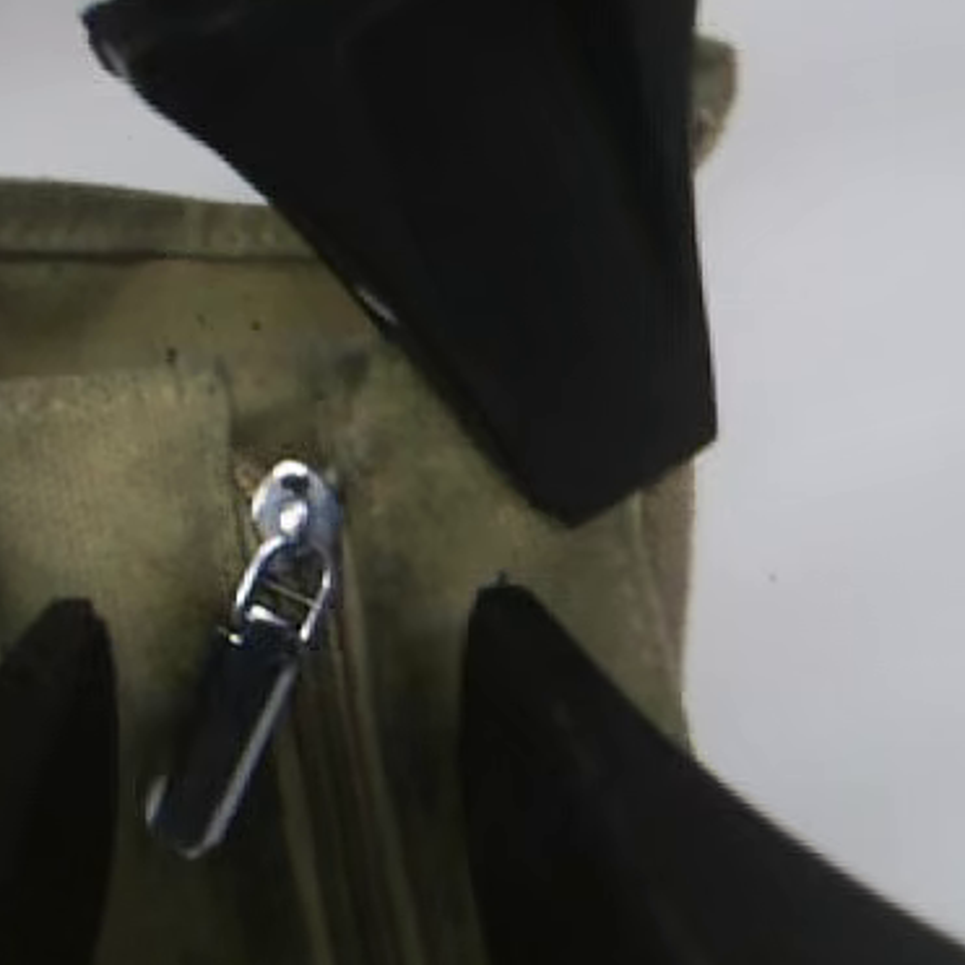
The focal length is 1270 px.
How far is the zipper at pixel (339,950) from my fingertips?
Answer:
Roughly 25 mm.
